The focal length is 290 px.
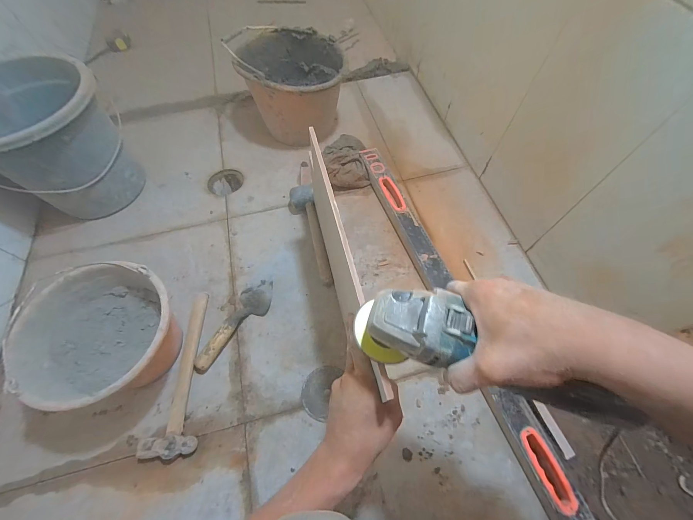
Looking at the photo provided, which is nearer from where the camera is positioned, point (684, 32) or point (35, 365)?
point (684, 32)

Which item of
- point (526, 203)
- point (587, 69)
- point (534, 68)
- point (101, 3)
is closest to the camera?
point (587, 69)

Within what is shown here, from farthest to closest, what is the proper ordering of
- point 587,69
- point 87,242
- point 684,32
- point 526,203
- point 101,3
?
point 101,3 > point 87,242 > point 526,203 > point 587,69 > point 684,32

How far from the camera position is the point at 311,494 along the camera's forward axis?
1.000 feet

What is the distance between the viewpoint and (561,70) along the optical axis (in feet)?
1.816

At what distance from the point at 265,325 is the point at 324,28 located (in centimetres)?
129.8

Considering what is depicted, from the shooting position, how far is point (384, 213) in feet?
2.598

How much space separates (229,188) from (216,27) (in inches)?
35.42

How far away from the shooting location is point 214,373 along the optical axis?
0.608 m

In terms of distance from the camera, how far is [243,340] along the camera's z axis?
2.109ft

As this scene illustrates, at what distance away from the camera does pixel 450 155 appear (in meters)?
0.895

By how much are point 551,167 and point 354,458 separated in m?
0.655

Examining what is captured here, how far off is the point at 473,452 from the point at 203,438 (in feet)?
1.642

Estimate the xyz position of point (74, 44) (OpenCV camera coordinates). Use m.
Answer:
(-1.061, -0.841, 1.151)

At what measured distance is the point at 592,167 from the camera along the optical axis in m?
0.528

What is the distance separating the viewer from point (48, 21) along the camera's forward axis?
3.371 feet

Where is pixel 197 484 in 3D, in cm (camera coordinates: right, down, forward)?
(-26.4, 39.7, 52.2)

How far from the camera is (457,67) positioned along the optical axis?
2.724 feet

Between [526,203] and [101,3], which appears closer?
[526,203]

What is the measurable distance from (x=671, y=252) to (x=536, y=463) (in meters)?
0.399

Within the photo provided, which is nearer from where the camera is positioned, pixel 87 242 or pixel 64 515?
pixel 64 515

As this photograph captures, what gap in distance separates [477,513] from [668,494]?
357 millimetres

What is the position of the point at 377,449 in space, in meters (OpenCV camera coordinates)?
(0.034, 0.212, 0.330)
